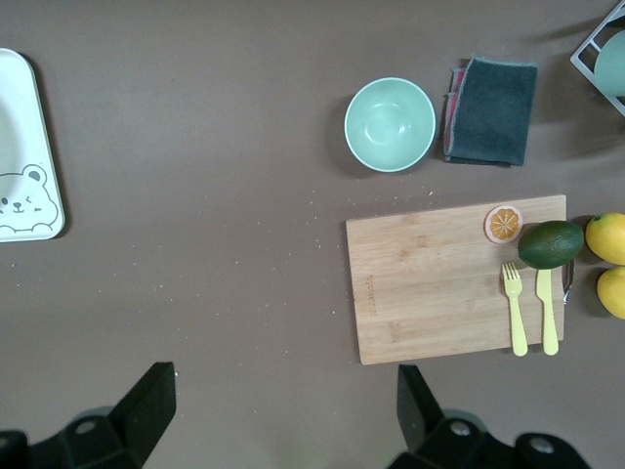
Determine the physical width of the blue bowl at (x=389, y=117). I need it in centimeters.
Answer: 11.8 cm
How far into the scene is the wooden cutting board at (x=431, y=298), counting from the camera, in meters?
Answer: 0.587 m
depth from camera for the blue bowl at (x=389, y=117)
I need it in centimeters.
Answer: 52.7 cm
